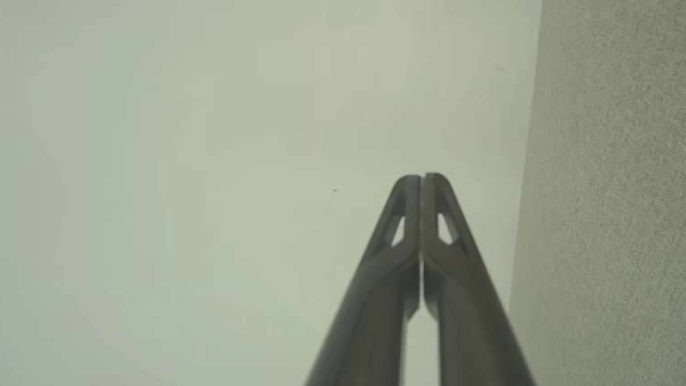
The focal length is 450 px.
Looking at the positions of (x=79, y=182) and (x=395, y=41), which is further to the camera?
(x=79, y=182)

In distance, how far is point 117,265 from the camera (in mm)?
751

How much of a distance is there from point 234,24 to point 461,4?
281mm

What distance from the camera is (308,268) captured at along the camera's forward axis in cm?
70.8

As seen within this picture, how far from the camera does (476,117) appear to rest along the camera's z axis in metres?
0.577

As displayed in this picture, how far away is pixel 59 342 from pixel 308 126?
56.3cm

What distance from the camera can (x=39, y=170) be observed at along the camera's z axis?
701mm

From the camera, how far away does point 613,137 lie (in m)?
0.243

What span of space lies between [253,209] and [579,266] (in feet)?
1.549

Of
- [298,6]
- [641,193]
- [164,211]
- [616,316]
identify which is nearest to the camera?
[641,193]

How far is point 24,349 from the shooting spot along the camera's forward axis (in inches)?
33.52

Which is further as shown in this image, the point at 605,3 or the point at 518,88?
the point at 518,88

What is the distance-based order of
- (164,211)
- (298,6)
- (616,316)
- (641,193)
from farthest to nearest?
(164,211) → (298,6) → (616,316) → (641,193)

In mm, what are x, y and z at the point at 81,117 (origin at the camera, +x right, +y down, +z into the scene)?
(-342, -103, 658)

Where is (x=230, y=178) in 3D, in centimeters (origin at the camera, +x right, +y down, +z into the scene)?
(-15.2, -2.2, 66.2)

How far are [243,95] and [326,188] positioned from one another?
16.6 centimetres

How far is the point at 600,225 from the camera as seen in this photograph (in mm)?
269

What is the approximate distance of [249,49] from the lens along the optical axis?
58.1 cm

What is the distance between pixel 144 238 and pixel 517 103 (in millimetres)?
569

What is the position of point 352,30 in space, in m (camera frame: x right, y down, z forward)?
(0.010, -0.203, 0.550)

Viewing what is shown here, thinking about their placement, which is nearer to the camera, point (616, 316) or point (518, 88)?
point (616, 316)

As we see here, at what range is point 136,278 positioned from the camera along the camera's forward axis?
2.490 feet

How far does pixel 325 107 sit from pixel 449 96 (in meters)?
0.167
